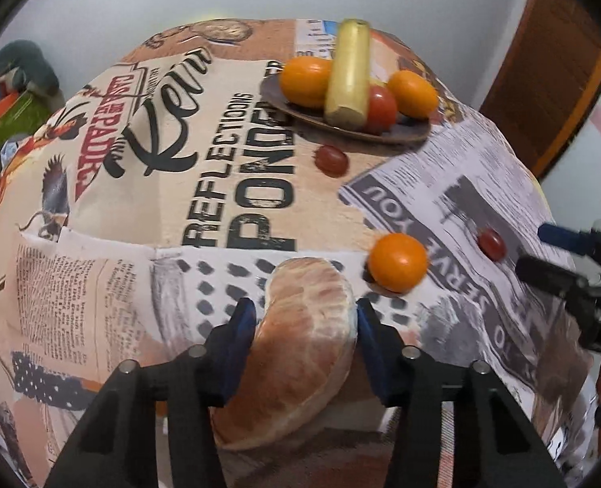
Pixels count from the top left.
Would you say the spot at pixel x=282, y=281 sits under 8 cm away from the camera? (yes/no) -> No
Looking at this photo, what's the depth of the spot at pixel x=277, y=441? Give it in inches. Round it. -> About 3 in.
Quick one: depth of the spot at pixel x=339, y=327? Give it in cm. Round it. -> Its depth is about 10 cm.
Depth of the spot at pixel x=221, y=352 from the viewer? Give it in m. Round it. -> Roughly 0.08 m.
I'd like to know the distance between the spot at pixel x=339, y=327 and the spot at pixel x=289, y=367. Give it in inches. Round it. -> Roughly 1 in.
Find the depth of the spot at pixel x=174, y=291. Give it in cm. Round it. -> It's roughly 12 cm from the lens.
